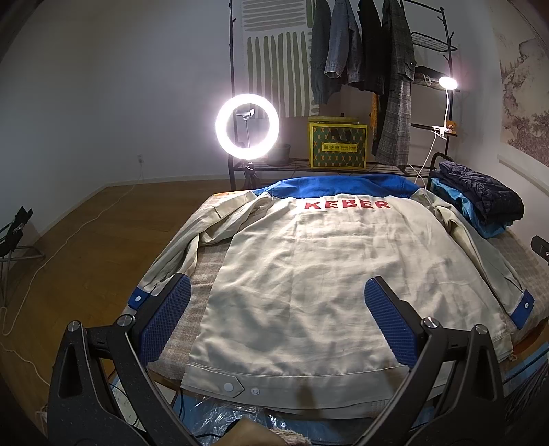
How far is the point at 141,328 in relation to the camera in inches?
2.45

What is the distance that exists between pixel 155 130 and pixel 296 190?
179.7 cm

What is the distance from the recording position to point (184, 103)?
60.04 inches

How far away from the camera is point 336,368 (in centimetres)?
20.5

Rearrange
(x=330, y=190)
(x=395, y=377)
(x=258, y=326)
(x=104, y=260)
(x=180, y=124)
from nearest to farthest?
(x=395, y=377), (x=258, y=326), (x=330, y=190), (x=104, y=260), (x=180, y=124)

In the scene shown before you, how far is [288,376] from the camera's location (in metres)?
0.197

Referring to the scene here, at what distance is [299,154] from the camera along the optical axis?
126.1 cm

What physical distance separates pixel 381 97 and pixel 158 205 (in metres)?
1.688

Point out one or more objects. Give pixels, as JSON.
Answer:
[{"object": "cream jacket", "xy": [318, 270]}, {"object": "ring light", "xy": [247, 126]}]

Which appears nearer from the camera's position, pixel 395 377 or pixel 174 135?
pixel 395 377

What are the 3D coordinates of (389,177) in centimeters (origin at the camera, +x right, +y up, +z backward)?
(40.1, 14.5, -65.0)

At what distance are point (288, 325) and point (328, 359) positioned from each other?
75mm

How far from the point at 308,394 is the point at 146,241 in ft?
3.950

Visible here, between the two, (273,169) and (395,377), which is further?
(273,169)

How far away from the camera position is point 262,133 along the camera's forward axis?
819 mm

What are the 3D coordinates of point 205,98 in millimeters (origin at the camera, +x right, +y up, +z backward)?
(-572, 995, -1473)

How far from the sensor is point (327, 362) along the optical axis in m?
0.215

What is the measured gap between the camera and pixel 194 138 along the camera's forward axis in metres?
1.677
